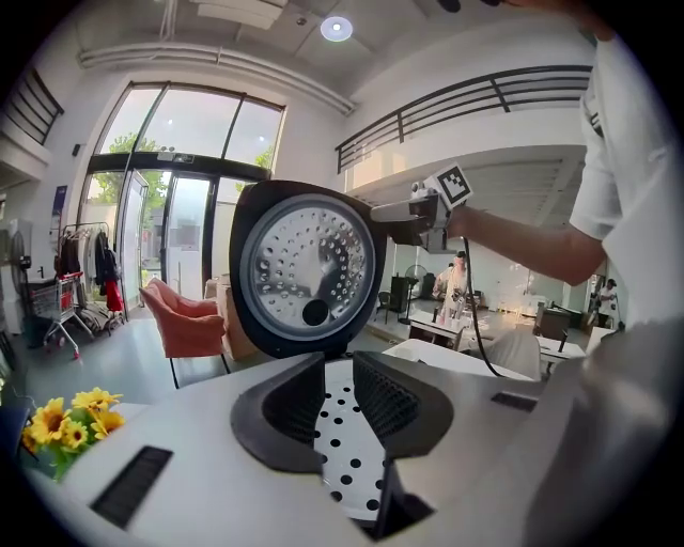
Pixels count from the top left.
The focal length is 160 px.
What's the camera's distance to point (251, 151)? Point (251, 151) sits about 241 cm away.
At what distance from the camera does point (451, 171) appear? Roughly 21 cm.
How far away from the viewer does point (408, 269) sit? Maybe 572 cm.
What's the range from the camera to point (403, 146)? 186 cm or so.
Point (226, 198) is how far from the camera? Roughly 232 cm.
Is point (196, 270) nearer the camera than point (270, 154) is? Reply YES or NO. YES.
